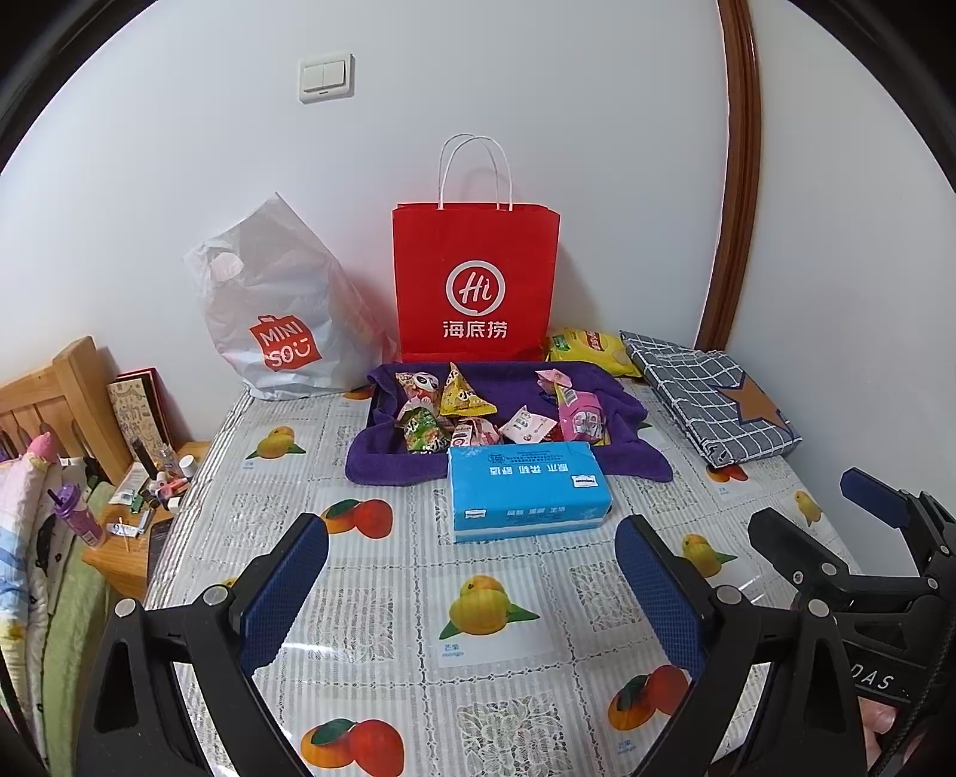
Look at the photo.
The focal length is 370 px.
Suppose the arm on whichever side of the frame is closer handles the folded checked cloth near [711, 401]. Is that the right-side arm?
Answer: yes
Hit the folded checked cloth near [711, 401] from its right side, as seen in the image: would it move toward the picture's middle?
Answer: yes
